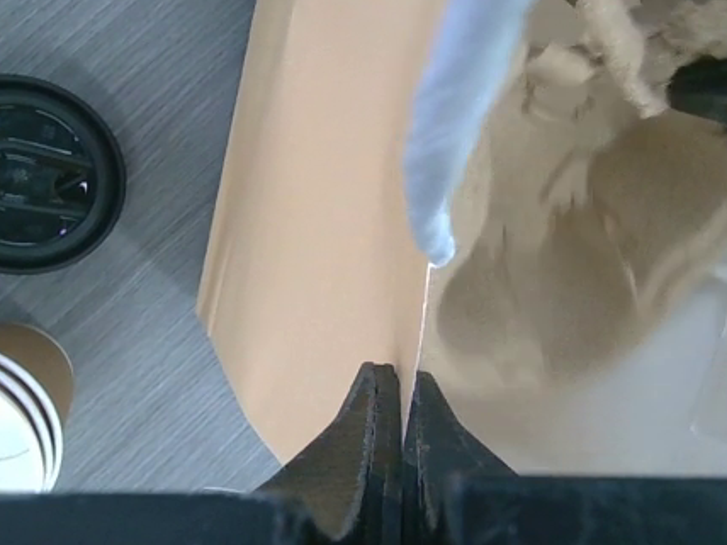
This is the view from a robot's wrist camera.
The round black lid near (14,172) has a depth from the camera of 301 mm.
For the surface at (418,471) versus the surface at (202,425), closer to the camera is the surface at (418,471).
The estimated depth of the surface at (155,163) from the camera is 354 mm.
